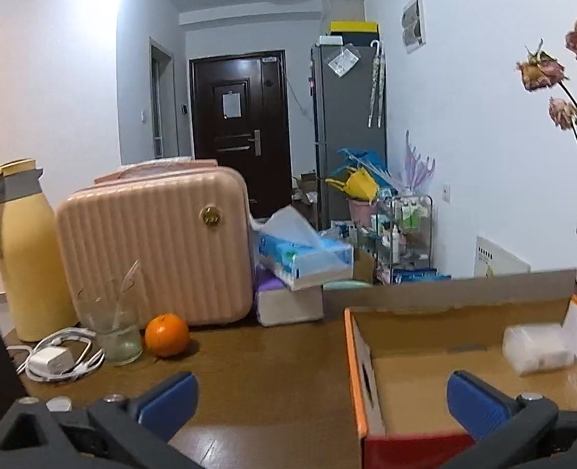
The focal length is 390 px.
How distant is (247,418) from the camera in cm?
38.4

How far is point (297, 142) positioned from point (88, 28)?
2936 millimetres

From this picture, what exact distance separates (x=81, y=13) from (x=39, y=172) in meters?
2.545

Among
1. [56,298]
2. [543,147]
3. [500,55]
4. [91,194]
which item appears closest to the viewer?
[91,194]

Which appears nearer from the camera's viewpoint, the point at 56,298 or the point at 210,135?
the point at 56,298

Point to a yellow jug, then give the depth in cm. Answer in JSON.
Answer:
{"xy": [30, 254], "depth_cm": 55.1}

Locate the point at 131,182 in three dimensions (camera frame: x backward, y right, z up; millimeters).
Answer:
(-544, -233, 80)

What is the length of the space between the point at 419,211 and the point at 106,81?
2263 mm

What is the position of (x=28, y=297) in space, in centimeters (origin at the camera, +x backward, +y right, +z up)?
(-55.5, -44.7, -9.2)

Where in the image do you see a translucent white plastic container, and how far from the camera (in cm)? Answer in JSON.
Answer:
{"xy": [538, 348], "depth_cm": 38.2}

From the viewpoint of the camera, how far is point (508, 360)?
42.0 cm

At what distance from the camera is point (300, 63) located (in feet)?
14.845

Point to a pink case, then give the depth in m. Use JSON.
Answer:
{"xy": [158, 248], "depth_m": 0.548}

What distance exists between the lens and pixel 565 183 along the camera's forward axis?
3.201 feet

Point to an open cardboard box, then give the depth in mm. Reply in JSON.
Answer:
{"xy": [474, 328], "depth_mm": 454}

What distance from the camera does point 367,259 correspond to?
7.966 feet

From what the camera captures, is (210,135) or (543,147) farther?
(210,135)

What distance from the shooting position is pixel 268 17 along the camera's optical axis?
4.326 m

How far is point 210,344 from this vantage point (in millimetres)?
549

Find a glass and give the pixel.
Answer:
(114, 327)

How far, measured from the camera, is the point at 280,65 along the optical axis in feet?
14.870

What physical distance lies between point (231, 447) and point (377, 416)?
14.7 cm
